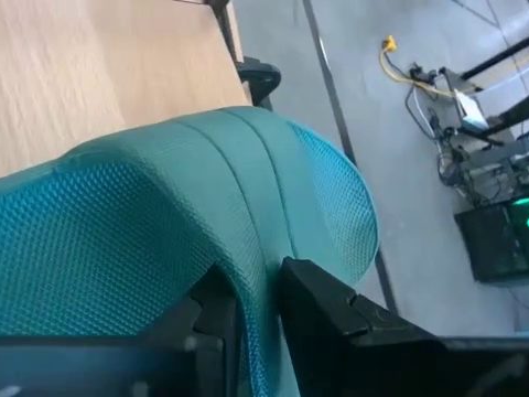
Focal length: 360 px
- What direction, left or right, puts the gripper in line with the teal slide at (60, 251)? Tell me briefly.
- I'd say left.
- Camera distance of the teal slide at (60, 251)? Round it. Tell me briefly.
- Approximately 0.10 metres.
